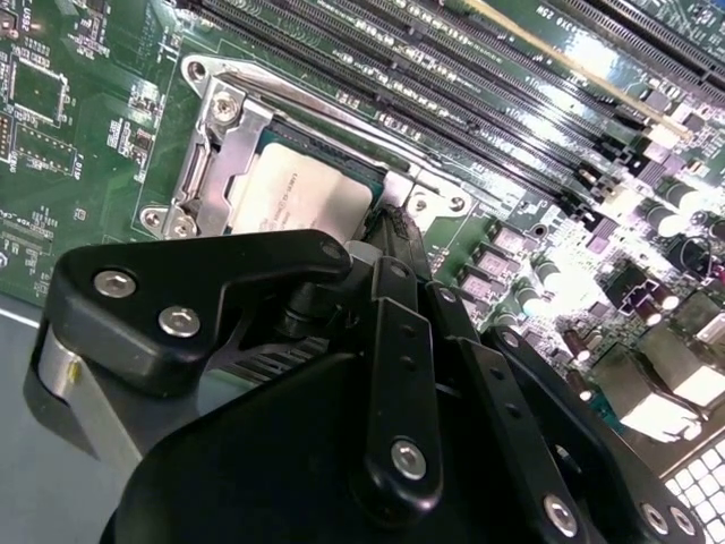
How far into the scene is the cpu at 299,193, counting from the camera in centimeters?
It's about 14.9 cm away.
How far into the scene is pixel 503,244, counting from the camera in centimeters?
It's about 15.7 cm away.
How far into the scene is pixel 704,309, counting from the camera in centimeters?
It's about 16.4 cm away.
